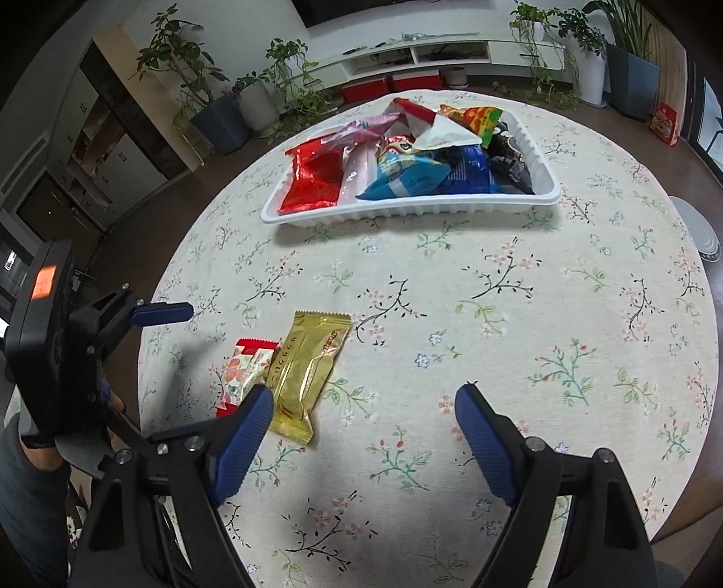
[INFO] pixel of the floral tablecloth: x=497, y=326
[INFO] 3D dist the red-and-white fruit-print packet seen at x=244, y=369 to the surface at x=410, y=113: 10.5 in
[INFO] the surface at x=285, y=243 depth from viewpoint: 10.3 in
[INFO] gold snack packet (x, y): x=307, y=371
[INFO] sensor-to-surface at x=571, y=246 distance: 6.2 in
